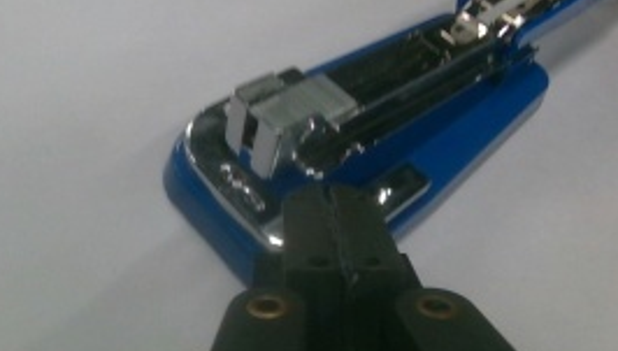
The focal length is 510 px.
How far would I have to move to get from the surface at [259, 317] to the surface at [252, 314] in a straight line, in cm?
Roughly 0.1 cm in a straight line.

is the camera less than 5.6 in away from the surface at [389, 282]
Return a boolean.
True

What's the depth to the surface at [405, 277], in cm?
About 7.7 cm from the camera.

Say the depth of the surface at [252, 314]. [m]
Its depth is about 0.067 m.

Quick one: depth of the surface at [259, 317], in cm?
Somewhere near 6.7 cm.

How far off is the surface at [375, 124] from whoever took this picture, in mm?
126 mm or so.

